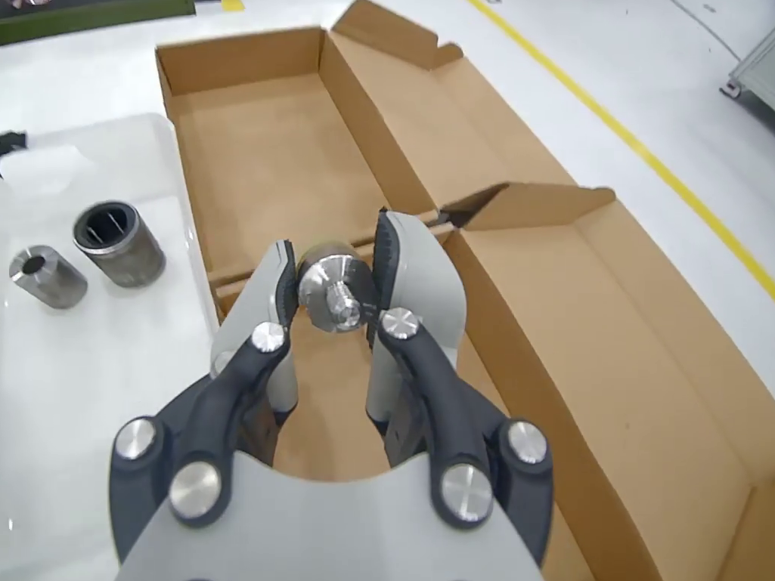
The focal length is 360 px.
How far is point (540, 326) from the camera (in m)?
0.290
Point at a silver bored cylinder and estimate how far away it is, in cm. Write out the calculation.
Position in the image: (129, 269)
Edge pixels: (88, 209), (156, 278)
Span in pixels = √((156 − 88)² + (278 − 209)²) = 97 px
Actual span ≈ 8.2 cm
Distance from the camera = focal length × actual span / span in pixels = 360 × 8.2 / 97 = 30.4 cm
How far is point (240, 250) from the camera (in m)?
0.365
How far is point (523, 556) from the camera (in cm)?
5.0
